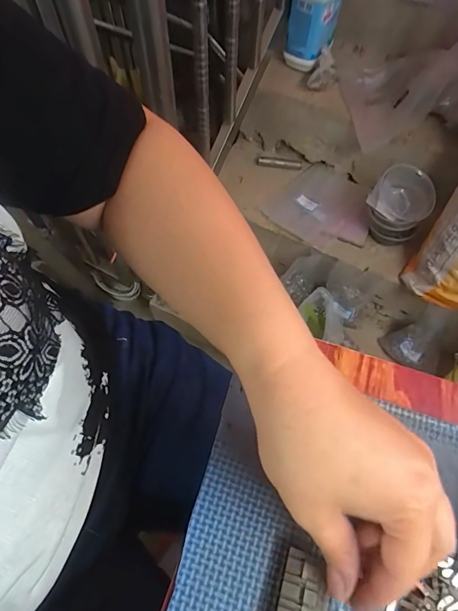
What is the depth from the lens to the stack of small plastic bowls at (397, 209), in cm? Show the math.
Edge pixels: (398, 164), (398, 244)
Actual size parallel to the image plane: about 18.2 cm
Apparent size = 244 - 164 = 80 px
Focal length: about 400 px
Distance from the camera = focal length * actual size / apparent size = 400 * 18.2 / 80 = 91.0 cm
